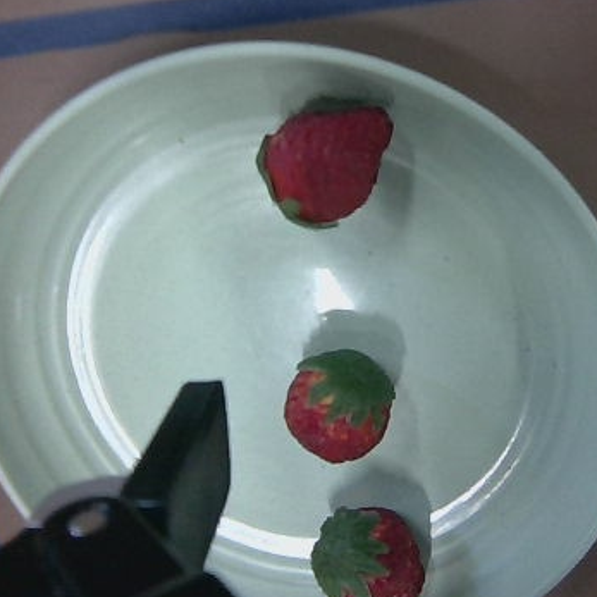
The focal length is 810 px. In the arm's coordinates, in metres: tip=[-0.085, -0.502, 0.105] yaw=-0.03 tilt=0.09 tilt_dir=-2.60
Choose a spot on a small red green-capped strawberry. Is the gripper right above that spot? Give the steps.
Small red green-capped strawberry: pixel (339, 398)
Spot straight below the gripper: (473, 278)
Gap right in the image ≈ -0.037 m
Gap up in the image ≈ -0.030 m
Image right, in the arm's axes = (cos(yaw), sin(yaw)) = (cos(-0.03), sin(-0.03)) = (1.000, -0.030)
Image up, in the arm's axes = (-sin(yaw), cos(yaw)) = (0.030, 1.000)
Move = gap right * image right + gap up * image up = -0.037 * (1.000, -0.030) + (-0.030) * (0.030, 1.000) = (-0.038, -0.029) m
New position = tip + move = (-0.085, -0.502) + (-0.038, -0.029) = (-0.123, -0.531) m
Distance to move = sqrt((-0.038)^2 + (-0.029)^2) = 0.048 m
Lined up (within 0.02 m)? 0.048 >= 0.02, so no
